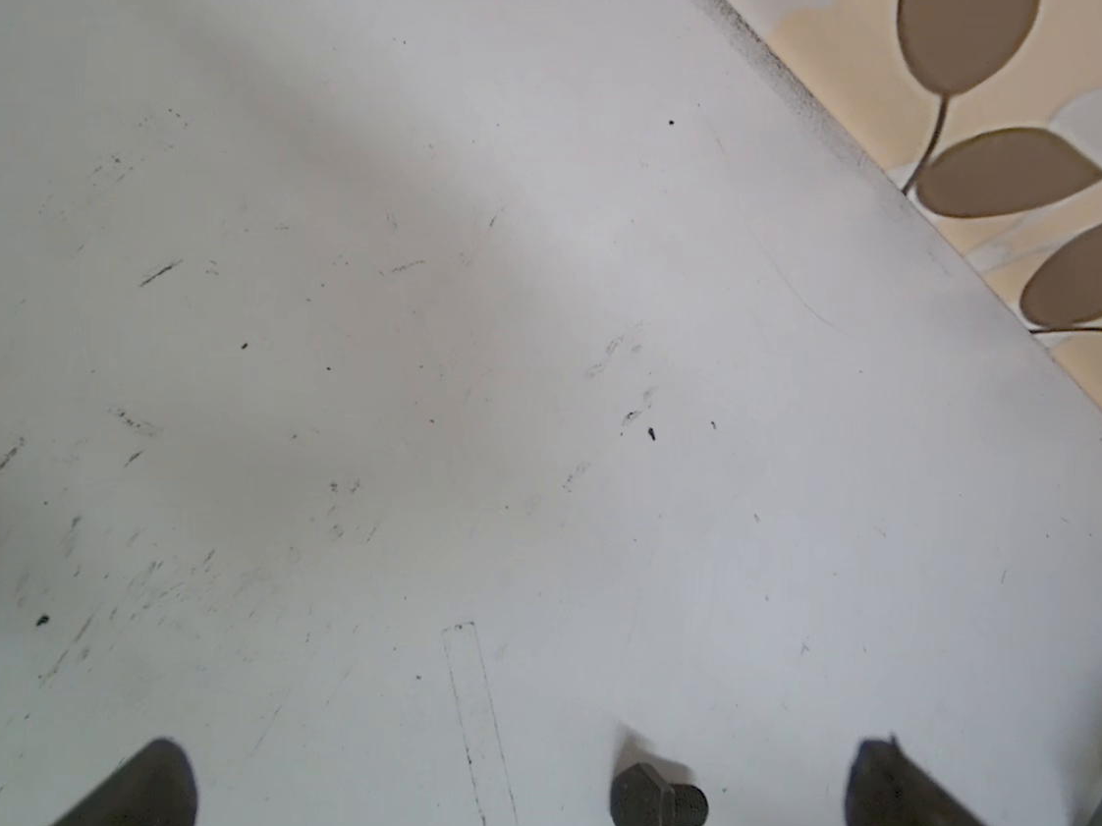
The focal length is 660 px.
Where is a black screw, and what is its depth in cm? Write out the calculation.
Location: (654, 804)
Edge pixels: (611, 818), (694, 784)
Size in the image = √((694 - 611)² + (818 - 784)²) = 90 px
Real size ≈ 3.1 cm
Depth = focal length · real size / size in the image = 660 · 3.1 / 90 = 22.7 cm
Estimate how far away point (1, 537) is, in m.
0.17
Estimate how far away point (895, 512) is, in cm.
35.7
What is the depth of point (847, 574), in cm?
32.5
